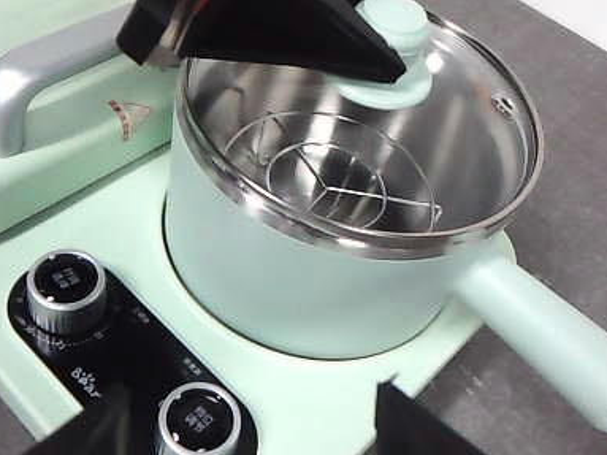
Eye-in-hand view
So how far away from us is the lid at (477, 113) in this picture? Don't guess: give 'None' if it isn't shown. Answer: 0.338 m
Find the depth of the spot at (373, 243). Answer: 0.263 m
